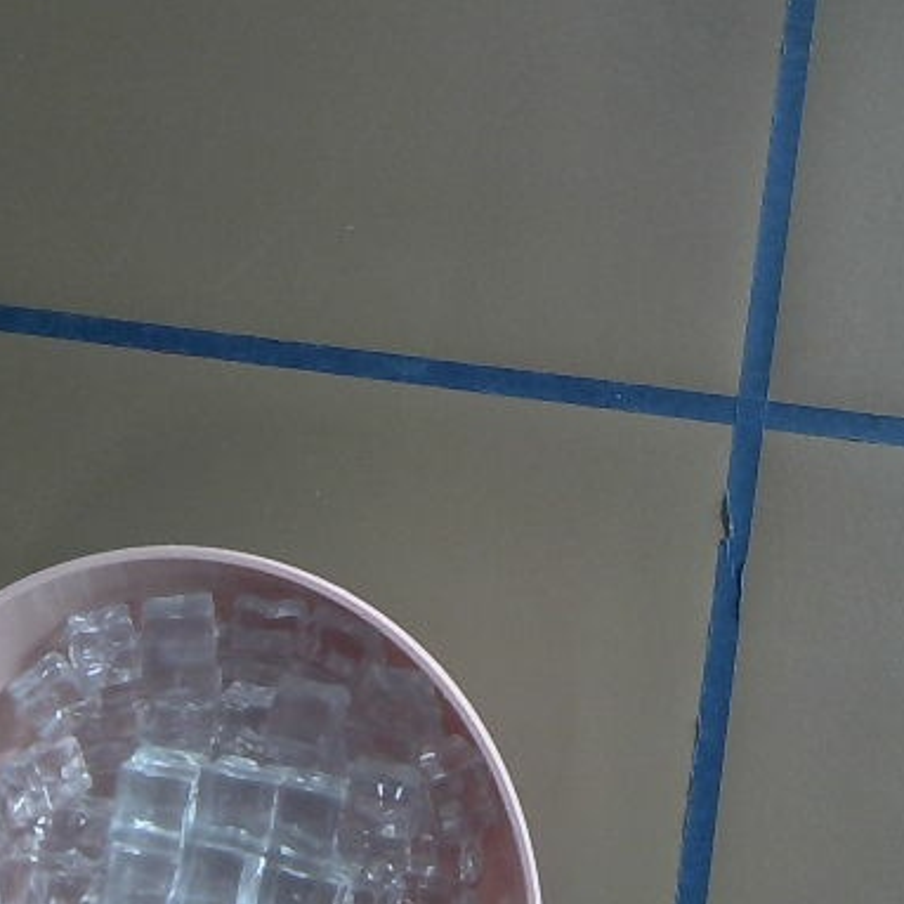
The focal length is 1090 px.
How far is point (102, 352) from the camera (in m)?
0.406
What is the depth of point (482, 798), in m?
0.329
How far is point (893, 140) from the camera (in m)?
0.390
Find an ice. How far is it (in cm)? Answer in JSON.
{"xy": [100, 640], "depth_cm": 33.7}
